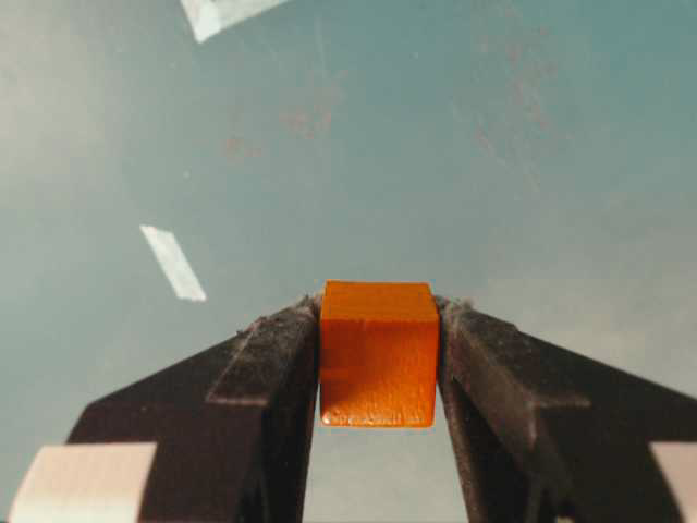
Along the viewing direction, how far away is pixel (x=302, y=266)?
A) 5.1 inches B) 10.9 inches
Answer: B) 10.9 inches
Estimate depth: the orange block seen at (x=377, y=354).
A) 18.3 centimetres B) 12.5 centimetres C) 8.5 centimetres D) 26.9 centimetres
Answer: B) 12.5 centimetres
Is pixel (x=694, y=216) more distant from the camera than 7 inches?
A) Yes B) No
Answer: A) Yes
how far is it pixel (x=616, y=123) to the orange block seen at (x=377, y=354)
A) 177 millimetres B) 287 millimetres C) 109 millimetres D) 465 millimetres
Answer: A) 177 millimetres
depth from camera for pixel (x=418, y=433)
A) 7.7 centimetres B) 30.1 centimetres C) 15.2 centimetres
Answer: B) 30.1 centimetres
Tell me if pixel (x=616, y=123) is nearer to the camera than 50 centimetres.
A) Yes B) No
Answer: A) Yes
